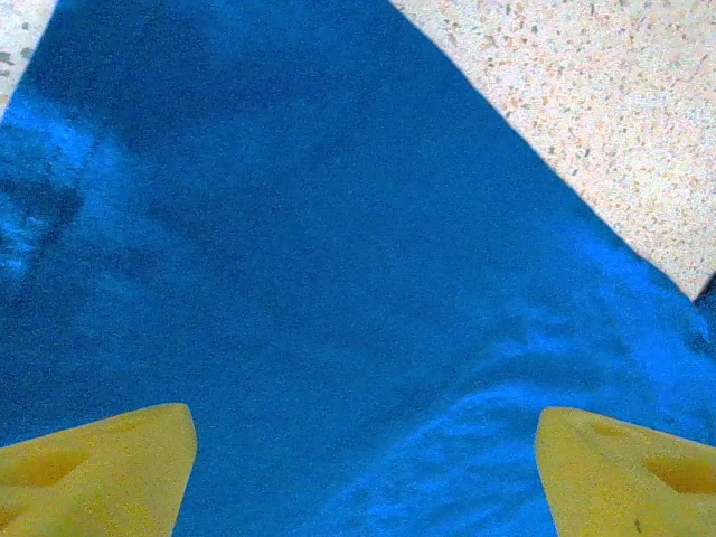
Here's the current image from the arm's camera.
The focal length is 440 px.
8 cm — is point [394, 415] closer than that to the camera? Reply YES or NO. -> NO
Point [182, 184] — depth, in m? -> 0.124 m
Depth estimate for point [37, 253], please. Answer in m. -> 0.111 m
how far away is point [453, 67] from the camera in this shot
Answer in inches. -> 6.2 in
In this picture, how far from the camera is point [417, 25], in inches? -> 5.8 in
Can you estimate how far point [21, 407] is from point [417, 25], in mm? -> 169 mm
